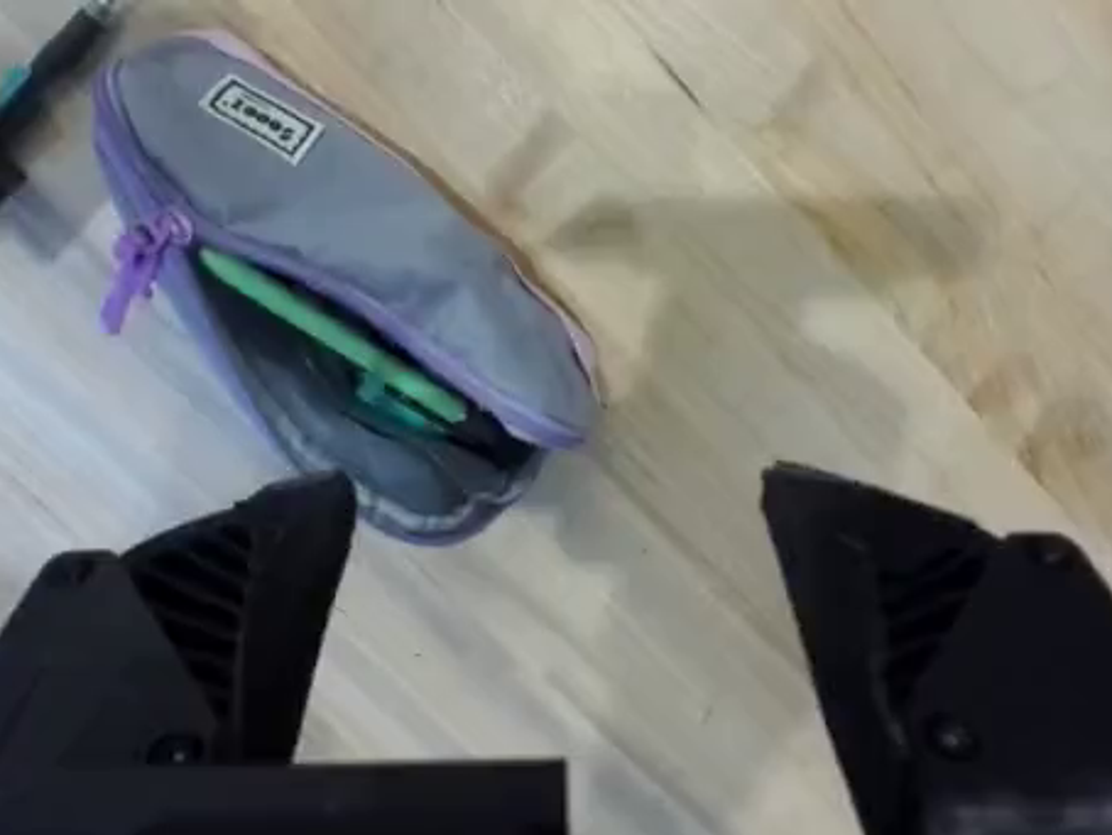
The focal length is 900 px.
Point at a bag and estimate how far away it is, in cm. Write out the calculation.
Pixel: (251, 175)
Endpoints: (96, 123), (543, 457)
Size in the image = √((543 − 96)² + (457 − 123)²) = 558 px
Physical size ≈ 20.1 cm
Depth = focal length × physical size / size in the image = 900 × 20.1 / 558 = 32.4 cm
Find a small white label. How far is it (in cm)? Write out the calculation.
Pixel: (255, 111)
Endpoints: (216, 87), (309, 146)
Size in the image = √((309 − 216)² + (146 − 87)²) = 110 px
Physical size ≈ 3.8 cm
Depth = focal length × physical size / size in the image = 900 × 3.8 / 110 = 31.1 cm
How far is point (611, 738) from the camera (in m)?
0.432
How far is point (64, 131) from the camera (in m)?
0.381
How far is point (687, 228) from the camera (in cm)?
37.7
